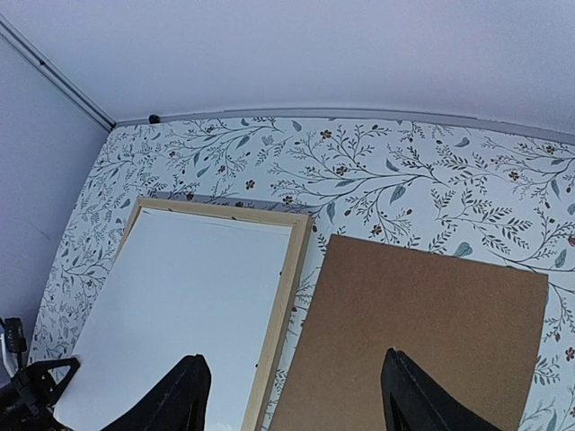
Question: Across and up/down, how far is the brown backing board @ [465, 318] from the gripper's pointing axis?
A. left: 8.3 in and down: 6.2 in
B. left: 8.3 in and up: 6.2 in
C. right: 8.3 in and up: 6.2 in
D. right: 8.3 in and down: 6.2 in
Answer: D

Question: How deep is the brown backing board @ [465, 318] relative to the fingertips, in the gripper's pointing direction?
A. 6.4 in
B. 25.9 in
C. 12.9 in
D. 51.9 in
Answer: A

